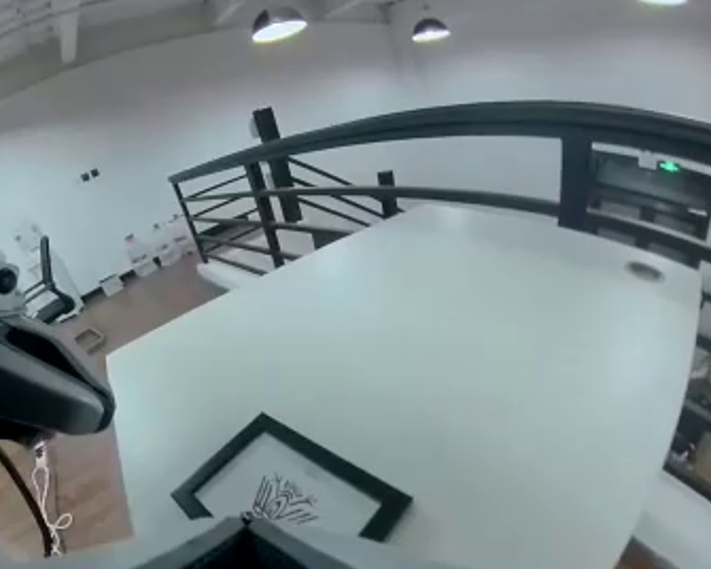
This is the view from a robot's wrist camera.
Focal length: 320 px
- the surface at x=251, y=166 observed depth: 1.52 m
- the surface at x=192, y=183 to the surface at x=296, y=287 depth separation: 2.43 m
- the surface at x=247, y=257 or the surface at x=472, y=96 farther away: The surface at x=472, y=96
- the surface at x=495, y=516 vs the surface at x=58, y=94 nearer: The surface at x=495, y=516
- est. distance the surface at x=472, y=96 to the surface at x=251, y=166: 4.18 m
